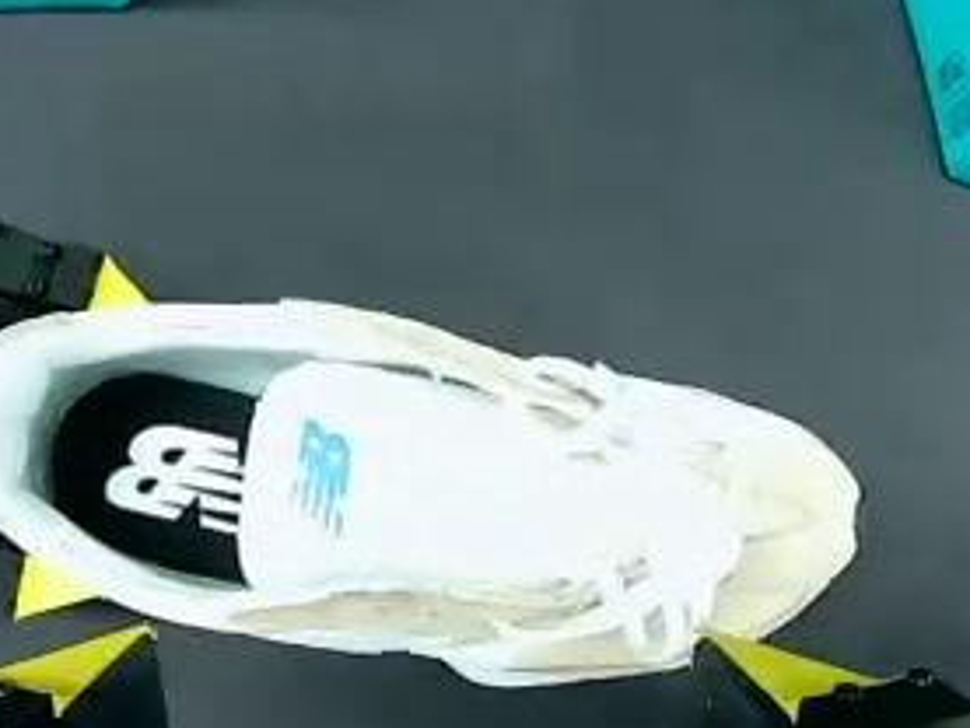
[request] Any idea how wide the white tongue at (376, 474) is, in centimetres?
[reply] Maybe 4.8 centimetres.
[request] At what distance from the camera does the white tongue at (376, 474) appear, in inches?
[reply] I'd say 6.8 inches.
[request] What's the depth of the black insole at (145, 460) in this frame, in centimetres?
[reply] Approximately 21.6 centimetres.
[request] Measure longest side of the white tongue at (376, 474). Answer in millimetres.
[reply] Around 88 millimetres long.
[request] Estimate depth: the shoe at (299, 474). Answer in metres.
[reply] Somewhere near 0.172 metres.
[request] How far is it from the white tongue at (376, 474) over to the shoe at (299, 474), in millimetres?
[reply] The distance is about 18 millimetres.
